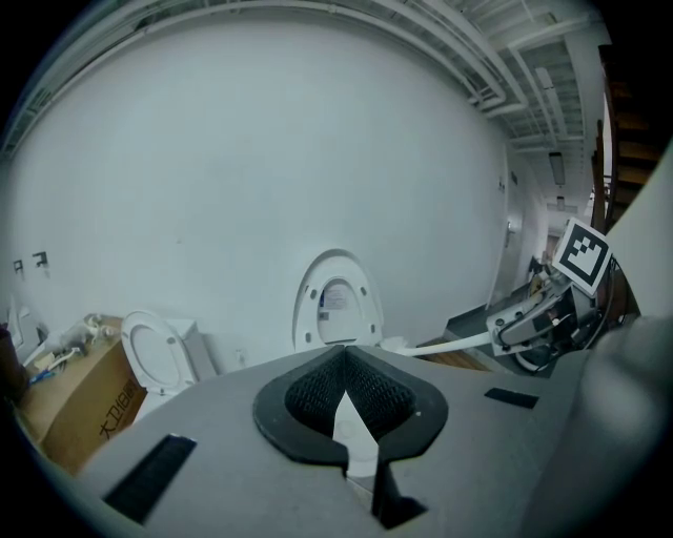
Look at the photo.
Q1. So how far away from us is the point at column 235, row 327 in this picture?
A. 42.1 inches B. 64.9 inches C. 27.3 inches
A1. C

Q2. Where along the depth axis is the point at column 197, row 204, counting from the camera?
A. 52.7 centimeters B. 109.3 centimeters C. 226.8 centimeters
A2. A

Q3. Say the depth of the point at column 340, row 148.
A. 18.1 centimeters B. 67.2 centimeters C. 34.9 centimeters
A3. B

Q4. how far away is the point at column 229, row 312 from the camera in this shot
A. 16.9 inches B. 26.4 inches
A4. B

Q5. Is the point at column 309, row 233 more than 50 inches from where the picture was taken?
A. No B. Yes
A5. A

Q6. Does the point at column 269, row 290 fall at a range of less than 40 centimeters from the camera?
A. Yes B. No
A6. B

